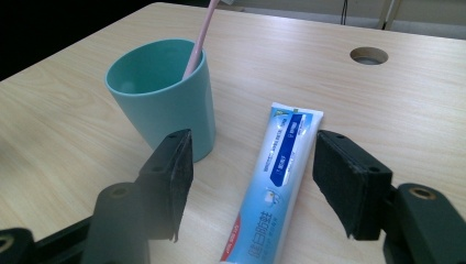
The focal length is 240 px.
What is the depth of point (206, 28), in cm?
20.0
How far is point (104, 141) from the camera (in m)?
0.29
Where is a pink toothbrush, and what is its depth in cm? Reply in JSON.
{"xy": [192, 62], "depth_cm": 20.9}
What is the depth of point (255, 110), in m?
0.29
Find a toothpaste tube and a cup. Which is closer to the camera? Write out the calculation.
Toothpaste tube: at (254, 243), depth ~ 15.4 cm
Cup: at (165, 103), depth ~ 17.9 cm
Compare the depths: 15.4 < 17.9
Closer: toothpaste tube
